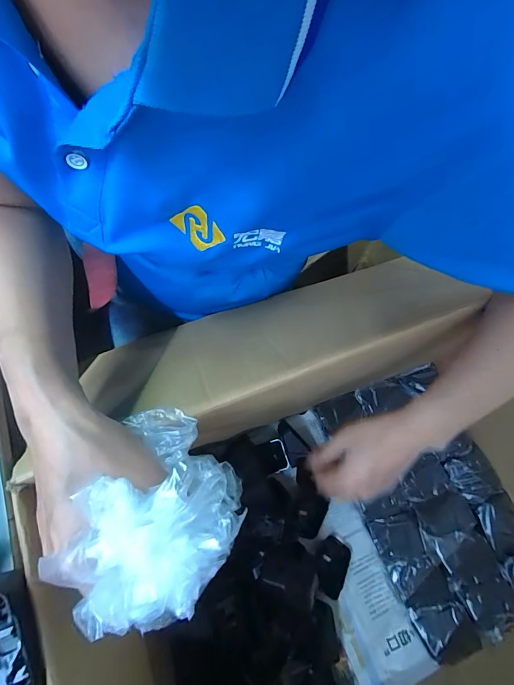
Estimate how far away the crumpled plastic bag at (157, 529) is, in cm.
20.0
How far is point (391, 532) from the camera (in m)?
0.48
